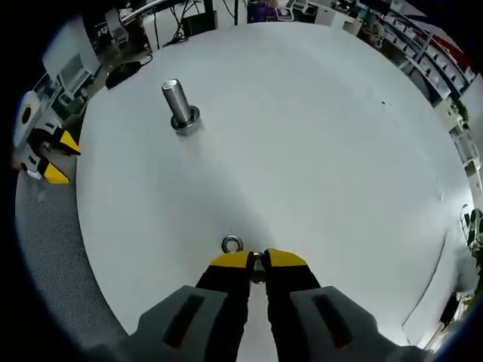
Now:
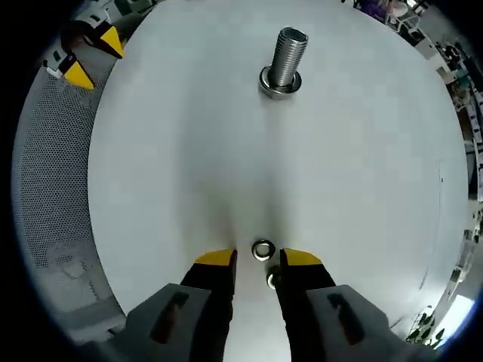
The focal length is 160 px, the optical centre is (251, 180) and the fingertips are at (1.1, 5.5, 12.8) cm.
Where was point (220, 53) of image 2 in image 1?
[144, 119]
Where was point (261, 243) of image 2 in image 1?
[229, 241]
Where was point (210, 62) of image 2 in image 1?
[140, 129]
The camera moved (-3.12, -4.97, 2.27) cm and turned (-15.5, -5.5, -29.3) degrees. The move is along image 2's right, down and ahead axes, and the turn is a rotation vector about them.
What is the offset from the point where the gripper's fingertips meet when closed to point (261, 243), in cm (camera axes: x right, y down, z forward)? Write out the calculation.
Same point in image 1: (229, 241)
Lens distortion: small
With the camera's turn undone = (229, 241) rotated by (15.5, 5.5, 29.3) degrees = (230, 183)
Shift in y = 183 - 243 = -60 px
Pixels from centre = 183 - 180 = 3 px
Depth = (focal length * move down - pixels from centre * move ahead) / shift = (160 * (-4.97) - 3 * 2.27) / (-60) = (-795.2 - 6.81) / (-60) = -802.01 / (-60) = 13.4 cm
Right of the camera ≈ 0.9 cm
Down from the camera ≈ 5.6 cm
Offset = (right, down, depth) - fingertips = (0.9, 5.6, 13.4) - (1.1, 5.5, 12.8) = (-0.2, 0.1, 0.6) cm
Between the fingers? maybe
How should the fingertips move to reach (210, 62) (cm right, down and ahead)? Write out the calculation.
Same point in image 1: (140, 129)
Lens distortion: too large to triangulate
Depth ≈ 13.3 cm
Right of the camera ≈ -4.3 cm
Down from the camera ≈ -12.7 cm
Offset = (right, down, depth) - fingertips = (-4.3, -12.7, 13.3) - (1.1, 5.5, 12.8) = (-5.4, -18.2, 0.5) cm
Between the fingers? no
